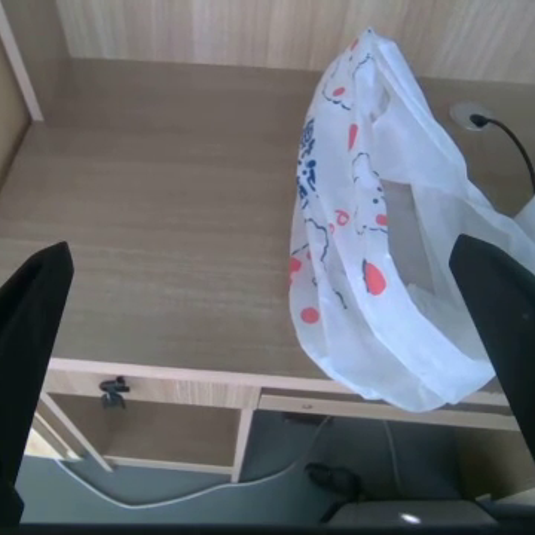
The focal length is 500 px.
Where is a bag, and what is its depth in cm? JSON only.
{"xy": [378, 237], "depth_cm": 36.9}
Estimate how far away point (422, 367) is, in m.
0.38
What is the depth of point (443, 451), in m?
1.06
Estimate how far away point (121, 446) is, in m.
0.95
